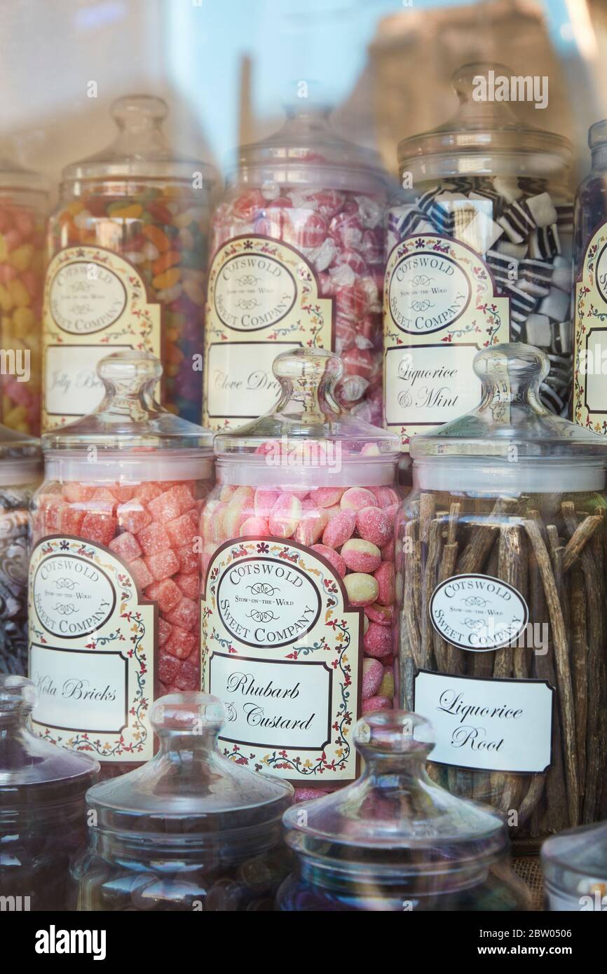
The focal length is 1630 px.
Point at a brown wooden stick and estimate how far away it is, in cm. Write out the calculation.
Position in the image: (561, 667)
Opposite edges: (535, 521), (576, 822)
Size in the image = √((576 − 535)² + (822 − 521)²) = 304 px
Real size ≈ 17.4 cm
Distance from the camera = focal length × real size / size in the image = 1630 × 17.4 / 304 = 93.3 cm
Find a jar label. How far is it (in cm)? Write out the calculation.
Position in the image: (282, 661)
Opposite edges: (255, 537), (310, 783)
Size in the image = √((310 − 255)² + (783 − 537)²) = 252 px
Real size ≈ 15.3 cm
Distance from the camera = focal length × real size / size in the image = 1630 × 15.3 / 252 = 99.0 cm
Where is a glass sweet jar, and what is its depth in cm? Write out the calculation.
Position in the image: (298, 579)
Opposite edges: (298, 797), (310, 349)
Size in the image = √((310 − 298)² + (797 − 349)²) = 448 px
Real size ≈ 27.4 cm
Distance from the camera = focal length × real size / size in the image = 1630 × 27.4 / 448 = 99.7 cm
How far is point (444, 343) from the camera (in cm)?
107.2
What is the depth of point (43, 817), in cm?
93.7
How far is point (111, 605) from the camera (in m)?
1.050
